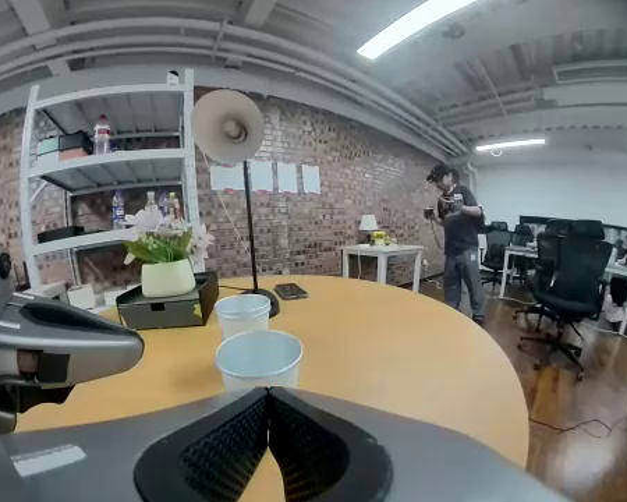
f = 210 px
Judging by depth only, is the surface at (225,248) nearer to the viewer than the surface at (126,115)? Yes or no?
no
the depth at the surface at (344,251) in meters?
2.38 m
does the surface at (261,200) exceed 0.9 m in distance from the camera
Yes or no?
yes
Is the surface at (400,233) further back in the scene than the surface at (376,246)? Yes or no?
yes
